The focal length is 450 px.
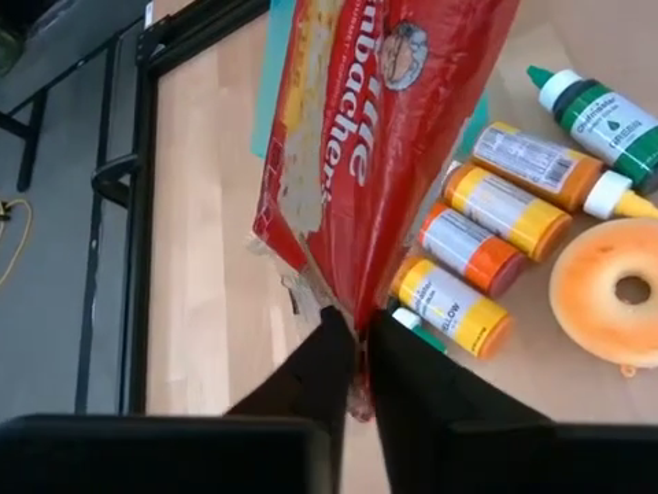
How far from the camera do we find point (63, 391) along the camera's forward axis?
5.793ft

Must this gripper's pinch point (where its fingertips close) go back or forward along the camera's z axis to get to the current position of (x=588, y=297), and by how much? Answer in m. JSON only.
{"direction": "forward", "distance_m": 0.146}

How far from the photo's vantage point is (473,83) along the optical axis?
0.092m

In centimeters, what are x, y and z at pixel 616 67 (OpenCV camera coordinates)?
(20.8, -13.0, 32.7)

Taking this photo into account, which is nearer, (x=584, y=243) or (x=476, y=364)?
(x=584, y=243)

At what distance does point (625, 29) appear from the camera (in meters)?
0.333

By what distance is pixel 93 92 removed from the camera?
249.7 centimetres

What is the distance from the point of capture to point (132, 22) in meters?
2.557

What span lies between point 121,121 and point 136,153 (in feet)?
6.519

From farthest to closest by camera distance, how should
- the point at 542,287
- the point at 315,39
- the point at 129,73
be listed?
the point at 129,73 → the point at 542,287 → the point at 315,39

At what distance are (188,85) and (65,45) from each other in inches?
119.54

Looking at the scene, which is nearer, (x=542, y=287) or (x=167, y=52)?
(x=542, y=287)

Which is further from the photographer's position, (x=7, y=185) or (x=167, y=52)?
(x=7, y=185)

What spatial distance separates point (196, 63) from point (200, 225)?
0.246 m

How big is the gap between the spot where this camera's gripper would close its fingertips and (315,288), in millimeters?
19

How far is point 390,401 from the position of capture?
0.083 m

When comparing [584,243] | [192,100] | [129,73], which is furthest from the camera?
[129,73]

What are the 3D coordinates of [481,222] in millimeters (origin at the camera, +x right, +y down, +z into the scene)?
(103, -16, 303)

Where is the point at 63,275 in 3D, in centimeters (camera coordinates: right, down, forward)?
(-125.9, 13.4, 204.8)

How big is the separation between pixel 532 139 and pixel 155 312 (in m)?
0.379

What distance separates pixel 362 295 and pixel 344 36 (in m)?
0.069

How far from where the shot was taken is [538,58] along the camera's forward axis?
356 mm

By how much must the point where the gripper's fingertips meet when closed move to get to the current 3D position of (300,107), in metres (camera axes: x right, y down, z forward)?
(-0.015, -0.064, 0.030)

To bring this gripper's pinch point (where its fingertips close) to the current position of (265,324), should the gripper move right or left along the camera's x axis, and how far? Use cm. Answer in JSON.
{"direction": "left", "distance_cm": 6.3}

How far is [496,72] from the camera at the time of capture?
1.208 ft

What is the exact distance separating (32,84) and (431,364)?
3.692 m

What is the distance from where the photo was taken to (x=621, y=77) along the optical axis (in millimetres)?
322
